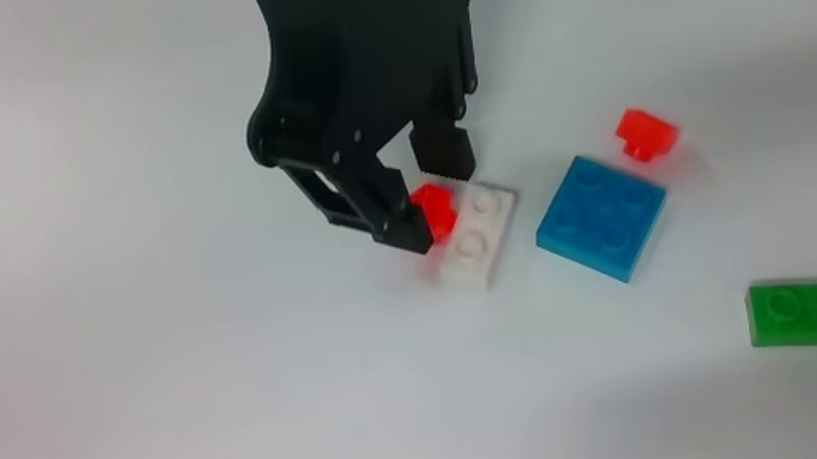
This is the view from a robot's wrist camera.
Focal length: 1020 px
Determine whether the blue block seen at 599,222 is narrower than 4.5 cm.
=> Yes
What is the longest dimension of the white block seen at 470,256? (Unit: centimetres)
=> 3.3
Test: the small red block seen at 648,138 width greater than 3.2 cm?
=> No
